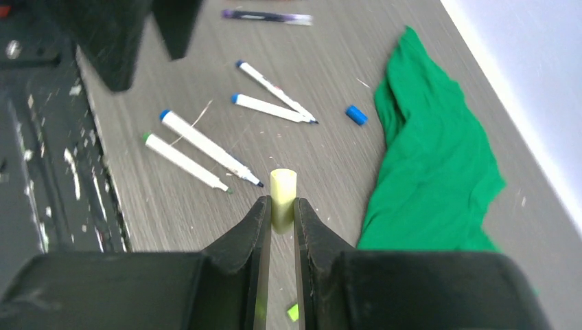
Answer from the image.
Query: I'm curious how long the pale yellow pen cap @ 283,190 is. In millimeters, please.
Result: My estimate is 33 mm.
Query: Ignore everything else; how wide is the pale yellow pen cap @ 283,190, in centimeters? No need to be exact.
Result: Around 1 cm across.
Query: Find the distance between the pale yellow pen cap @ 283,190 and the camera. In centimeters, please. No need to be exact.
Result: Looks like 14 cm.
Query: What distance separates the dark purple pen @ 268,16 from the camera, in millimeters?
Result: I'd estimate 442 mm.
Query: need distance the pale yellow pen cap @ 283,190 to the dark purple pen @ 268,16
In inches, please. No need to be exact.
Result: My estimate is 15 in.
